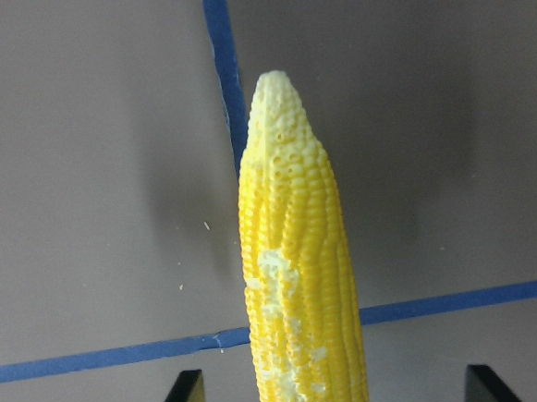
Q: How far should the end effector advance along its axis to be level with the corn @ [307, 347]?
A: 19 millimetres
